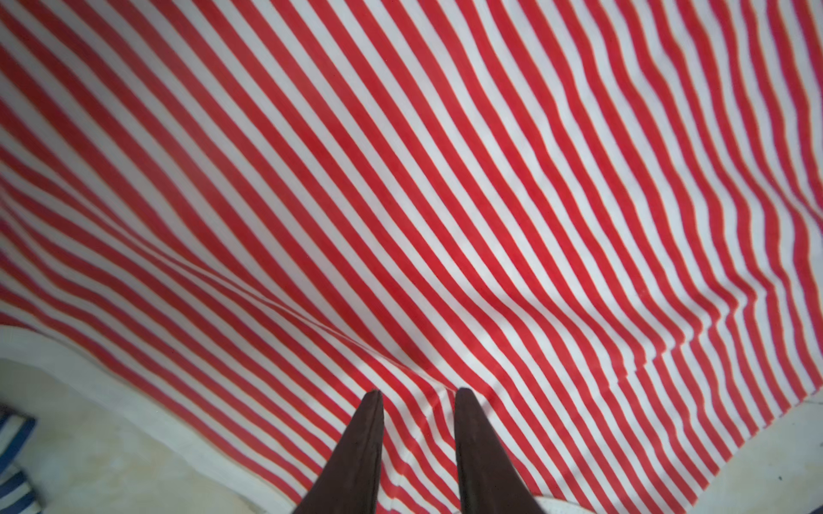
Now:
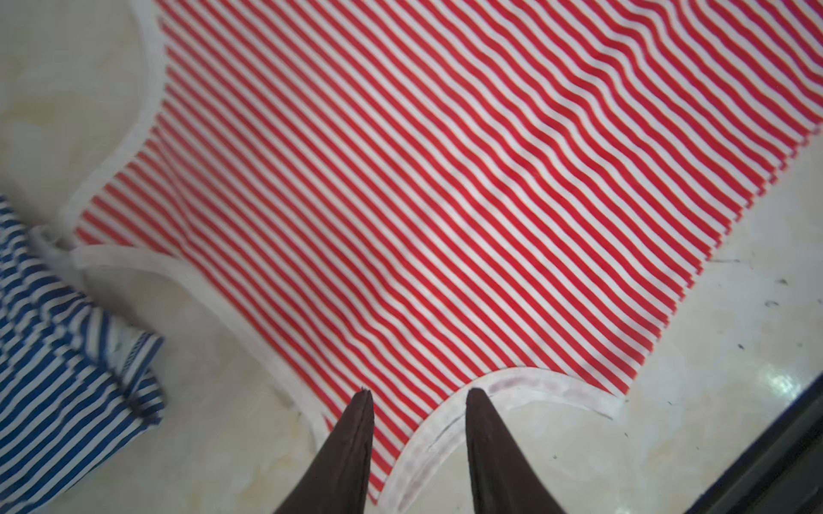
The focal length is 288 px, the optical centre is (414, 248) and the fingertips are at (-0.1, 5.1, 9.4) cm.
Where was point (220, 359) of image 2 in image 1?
[149, 455]
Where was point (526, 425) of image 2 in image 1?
out of view
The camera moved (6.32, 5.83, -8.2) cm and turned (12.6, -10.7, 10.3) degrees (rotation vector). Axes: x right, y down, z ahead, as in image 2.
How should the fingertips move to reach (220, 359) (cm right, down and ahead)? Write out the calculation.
In image 1: (149, 455)
Lens distortion: small
Without the rotation = (149, 455) rotated by (-12.6, 10.7, -10.3) degrees = (238, 575)
Parallax in y = 575 - 359 = 216 px
Pixels from centre = 575 - 248 = 327 px
Depth = (focal length * move down - pixels from centre * move ahead) / parallax = (288 * 5.83 - 327 * (-8.2)) / 216 = (1679.04 - (-2681.4)) / 216 = 4360.44 / 216 = 20.2 cm
Right of the camera ≈ -13.6 cm
Down from the camera ≈ 7.3 cm
Offset = (right, down, depth) - fingertips = (-13.6, 7.3, 20.2) - (-0.1, 5.1, 9.4) = (-13.5, 2.2, 10.8) cm
If I closed now, would that point be between the fingertips? no
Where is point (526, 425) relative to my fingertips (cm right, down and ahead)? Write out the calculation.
In image 1: out of view, so can't triangulate
Depth ≈ 19.3 cm
Right of the camera ≈ 7.5 cm
Down from the camera ≈ 11.1 cm
Offset = (right, down, depth) - fingertips = (7.5, 11.1, 19.3) - (-0.1, 5.1, 9.4) = (7.6, 6.0, 9.9) cm
If I closed now, would that point be between the fingertips? no
